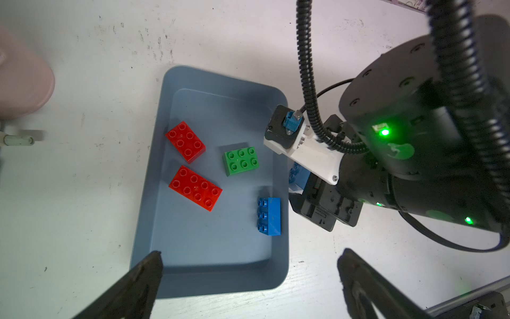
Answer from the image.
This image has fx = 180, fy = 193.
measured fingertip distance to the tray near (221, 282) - 169 mm
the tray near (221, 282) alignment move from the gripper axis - left by 39 mm; down by 147 mm
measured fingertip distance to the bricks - 164 mm
